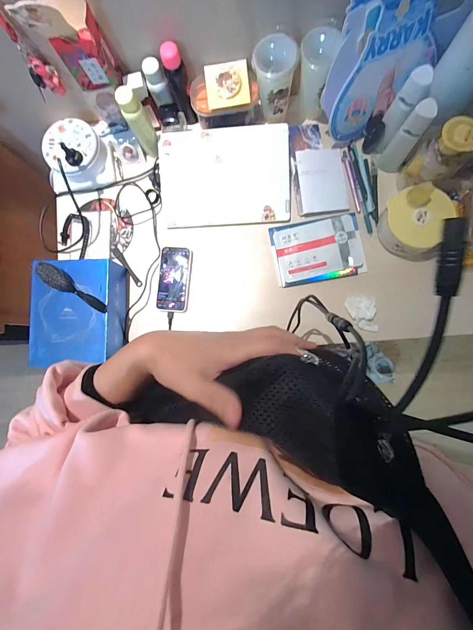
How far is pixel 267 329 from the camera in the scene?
0.285m

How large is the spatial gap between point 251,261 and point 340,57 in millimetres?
436

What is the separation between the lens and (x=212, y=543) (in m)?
0.156

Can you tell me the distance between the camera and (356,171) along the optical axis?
672mm

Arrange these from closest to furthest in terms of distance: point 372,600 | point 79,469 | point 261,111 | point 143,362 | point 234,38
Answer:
point 372,600 → point 79,469 → point 143,362 → point 234,38 → point 261,111

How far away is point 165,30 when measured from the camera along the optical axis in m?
0.658

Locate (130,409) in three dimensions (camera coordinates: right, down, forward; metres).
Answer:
(-0.111, 0.099, 0.301)

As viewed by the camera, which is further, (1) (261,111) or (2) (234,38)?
(1) (261,111)

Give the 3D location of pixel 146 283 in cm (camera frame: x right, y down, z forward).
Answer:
(-21.6, -7.5, 68.9)

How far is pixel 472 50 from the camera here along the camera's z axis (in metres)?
0.452

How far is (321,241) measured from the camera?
0.650 metres

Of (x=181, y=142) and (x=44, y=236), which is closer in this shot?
(x=181, y=142)

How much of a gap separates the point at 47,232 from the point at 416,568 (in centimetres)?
90.8

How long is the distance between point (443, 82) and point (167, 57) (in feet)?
1.685

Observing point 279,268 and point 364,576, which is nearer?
point 364,576

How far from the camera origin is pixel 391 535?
0.540 ft

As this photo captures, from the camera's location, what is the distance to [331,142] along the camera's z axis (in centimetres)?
68.1

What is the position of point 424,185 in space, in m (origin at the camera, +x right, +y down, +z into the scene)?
(0.364, -0.252, 0.559)

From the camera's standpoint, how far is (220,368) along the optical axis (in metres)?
0.241

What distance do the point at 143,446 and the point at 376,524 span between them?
0.156 meters

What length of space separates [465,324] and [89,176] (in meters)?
0.942

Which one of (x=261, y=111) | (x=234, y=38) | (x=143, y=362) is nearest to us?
(x=143, y=362)

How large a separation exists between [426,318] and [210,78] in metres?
0.705
